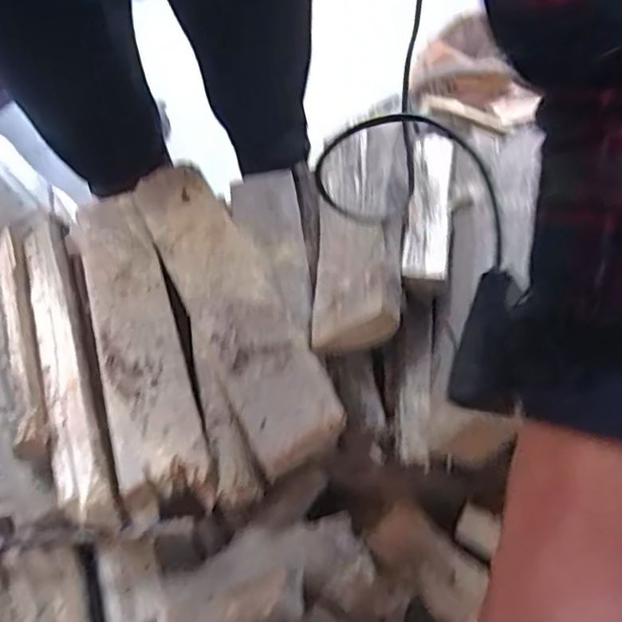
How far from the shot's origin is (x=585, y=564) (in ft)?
0.749

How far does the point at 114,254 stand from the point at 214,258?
0.372 ft

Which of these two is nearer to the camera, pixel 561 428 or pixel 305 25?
pixel 561 428

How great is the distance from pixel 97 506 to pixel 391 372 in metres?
0.235

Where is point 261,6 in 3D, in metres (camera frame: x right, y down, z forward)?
(-0.051, -0.319, 0.647)

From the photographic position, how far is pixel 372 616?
0.474 m

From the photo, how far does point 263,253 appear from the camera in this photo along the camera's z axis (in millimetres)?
551

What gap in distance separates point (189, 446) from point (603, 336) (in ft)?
0.992

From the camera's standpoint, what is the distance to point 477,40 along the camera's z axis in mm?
1189

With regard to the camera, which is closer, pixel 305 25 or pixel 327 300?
pixel 327 300

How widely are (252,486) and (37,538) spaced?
0.555 feet

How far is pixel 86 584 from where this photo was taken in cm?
47.7

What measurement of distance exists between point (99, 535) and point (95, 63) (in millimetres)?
491

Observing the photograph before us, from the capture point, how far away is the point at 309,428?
0.409 meters

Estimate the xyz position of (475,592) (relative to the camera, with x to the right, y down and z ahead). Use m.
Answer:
(0.123, 0.208, 0.472)

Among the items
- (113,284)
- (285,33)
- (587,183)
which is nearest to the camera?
(587,183)

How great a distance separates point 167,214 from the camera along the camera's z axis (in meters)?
0.532

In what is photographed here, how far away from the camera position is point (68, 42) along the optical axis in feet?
2.149

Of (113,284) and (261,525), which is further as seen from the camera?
(113,284)

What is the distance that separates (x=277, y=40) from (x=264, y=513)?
494 millimetres

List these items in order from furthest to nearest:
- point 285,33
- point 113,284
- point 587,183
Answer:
point 285,33
point 113,284
point 587,183

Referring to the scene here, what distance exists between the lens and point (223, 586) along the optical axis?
17.67 inches

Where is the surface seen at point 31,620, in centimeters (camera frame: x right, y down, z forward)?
(-19.3, 21.4, 46.3)
